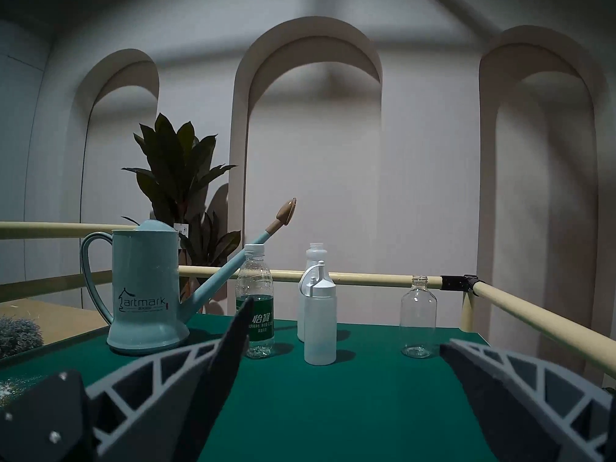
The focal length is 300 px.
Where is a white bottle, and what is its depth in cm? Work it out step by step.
Position in the image: (317, 288)
Edges: (304, 314), (336, 311)
Size in pixels = √((336 − 304)² + (314 − 311)²) = 32 px
Physical size ≈ 4.9 cm
Distance from the camera = focal length × physical size ÷ size in pixels = 300 × 4.9 ÷ 32 = 45.9 cm
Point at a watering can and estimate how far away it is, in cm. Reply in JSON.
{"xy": [149, 316], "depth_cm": 46.4}
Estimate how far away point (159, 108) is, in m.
1.558
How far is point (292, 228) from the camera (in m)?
1.725
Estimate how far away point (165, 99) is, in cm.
155.3
